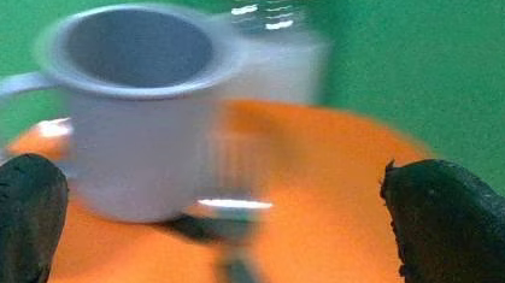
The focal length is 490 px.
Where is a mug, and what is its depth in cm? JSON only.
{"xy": [140, 70], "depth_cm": 23.9}
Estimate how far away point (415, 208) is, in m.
0.088
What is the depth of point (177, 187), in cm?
21.7
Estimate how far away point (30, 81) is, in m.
0.198
